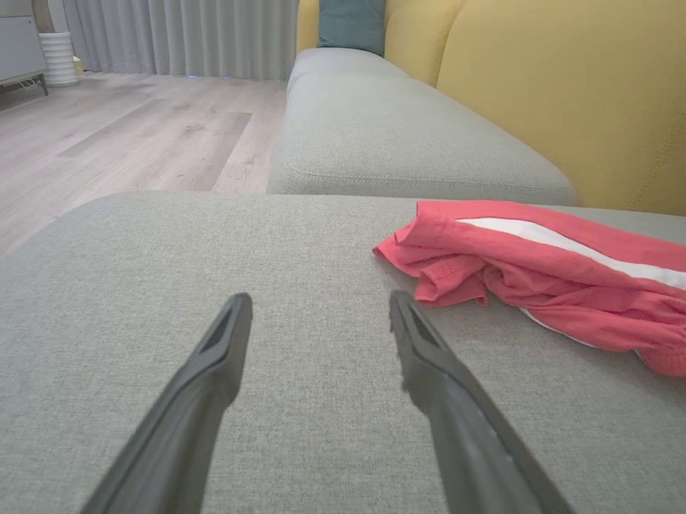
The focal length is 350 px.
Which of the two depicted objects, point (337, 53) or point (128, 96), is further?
point (128, 96)

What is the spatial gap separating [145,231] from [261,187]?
1013 mm

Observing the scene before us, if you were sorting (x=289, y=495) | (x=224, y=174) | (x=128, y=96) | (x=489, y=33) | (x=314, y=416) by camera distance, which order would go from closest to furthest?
1. (x=289, y=495)
2. (x=314, y=416)
3. (x=489, y=33)
4. (x=224, y=174)
5. (x=128, y=96)

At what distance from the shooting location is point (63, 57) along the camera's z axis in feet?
7.963

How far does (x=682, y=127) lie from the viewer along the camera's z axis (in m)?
0.538

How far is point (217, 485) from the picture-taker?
0.147 m

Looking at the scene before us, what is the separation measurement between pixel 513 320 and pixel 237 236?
0.234 metres

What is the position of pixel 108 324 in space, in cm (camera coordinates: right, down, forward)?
(-15.5, 4.4, 21.6)

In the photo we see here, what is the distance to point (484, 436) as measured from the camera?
6.2 centimetres

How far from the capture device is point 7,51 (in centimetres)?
188.5

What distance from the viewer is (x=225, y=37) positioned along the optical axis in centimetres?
310.2

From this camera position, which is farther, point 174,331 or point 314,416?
point 174,331

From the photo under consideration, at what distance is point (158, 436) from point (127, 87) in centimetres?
330.8

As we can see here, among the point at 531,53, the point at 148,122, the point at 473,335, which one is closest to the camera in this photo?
the point at 473,335

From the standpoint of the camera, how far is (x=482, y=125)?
33.52 inches

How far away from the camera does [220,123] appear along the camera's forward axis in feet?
6.410

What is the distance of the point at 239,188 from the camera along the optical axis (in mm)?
1272

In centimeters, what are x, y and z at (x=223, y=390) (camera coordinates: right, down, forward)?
(-2.7, 3.0, 7.6)

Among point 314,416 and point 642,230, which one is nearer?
point 314,416

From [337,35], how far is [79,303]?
2.575 m

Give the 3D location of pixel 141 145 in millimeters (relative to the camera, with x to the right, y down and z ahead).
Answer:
(-928, -514, 1550)

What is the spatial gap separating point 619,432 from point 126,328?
0.296 meters

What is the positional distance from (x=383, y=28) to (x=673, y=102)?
2.287m
